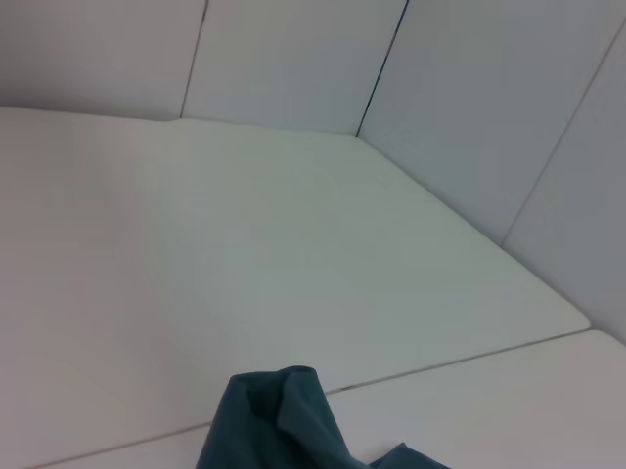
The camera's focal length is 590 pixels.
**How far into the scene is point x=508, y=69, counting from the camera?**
Point x=508, y=69 sits about 95.0 centimeters away.

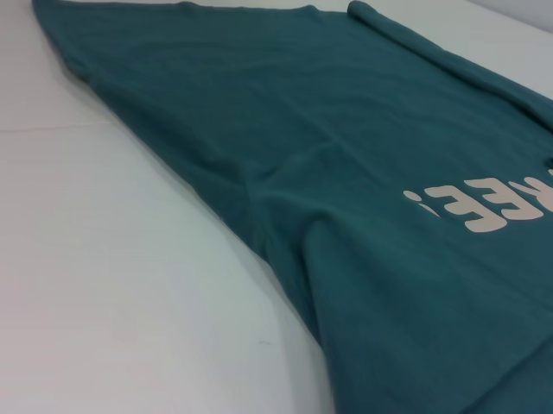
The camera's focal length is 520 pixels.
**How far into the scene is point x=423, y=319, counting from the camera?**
Point x=423, y=319 sits about 25.4 centimeters away.

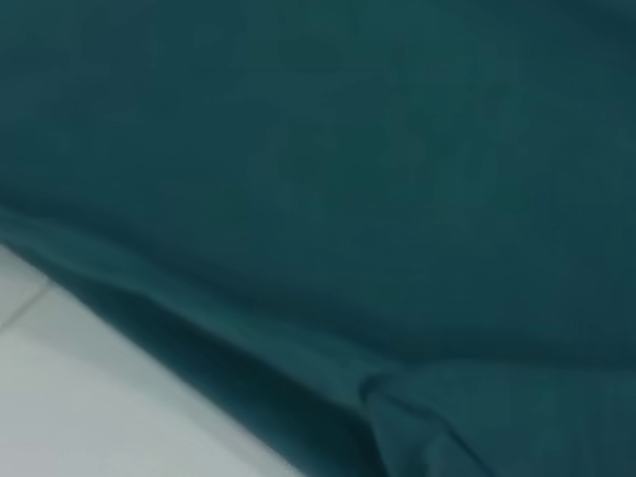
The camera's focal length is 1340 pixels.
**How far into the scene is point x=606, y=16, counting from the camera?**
Point x=606, y=16 sits about 34.1 centimeters away.

